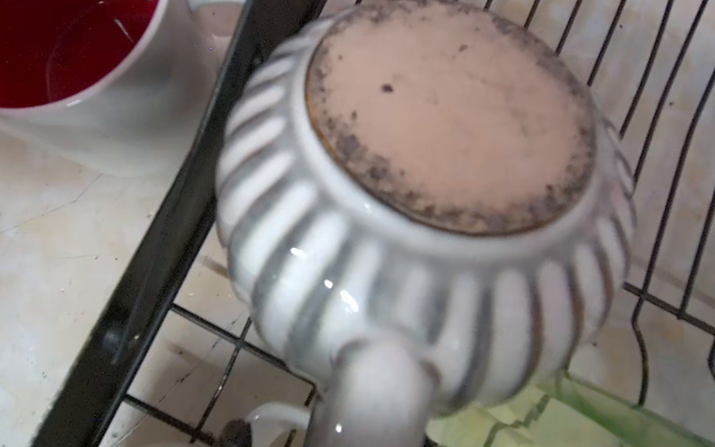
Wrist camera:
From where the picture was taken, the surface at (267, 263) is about 73 millimeters away.
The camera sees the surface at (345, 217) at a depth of 72 millimeters.
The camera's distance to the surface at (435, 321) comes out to 72 millimeters.
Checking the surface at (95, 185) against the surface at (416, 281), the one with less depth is the surface at (416, 281).
